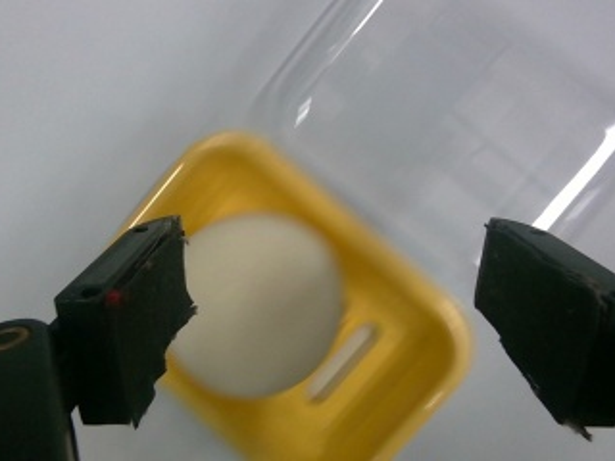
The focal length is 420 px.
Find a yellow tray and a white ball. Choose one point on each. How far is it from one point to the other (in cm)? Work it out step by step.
Yellow tray: pixel (354, 421), depth ~ 16.7 cm
White ball: pixel (264, 279), depth ~ 17.4 cm
Gap in the image plane ~ 6.7 cm
Depth gap = 17.4 - 16.7 = 0.7 cm
Straight-line distance = sqrt(gap in the image plane**2 + depth gap**2) = sqrt(6.7**2 + 0.7**2) = 6.7 cm
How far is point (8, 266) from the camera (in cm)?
19.4
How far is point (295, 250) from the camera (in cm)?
17.2
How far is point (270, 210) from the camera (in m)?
0.172
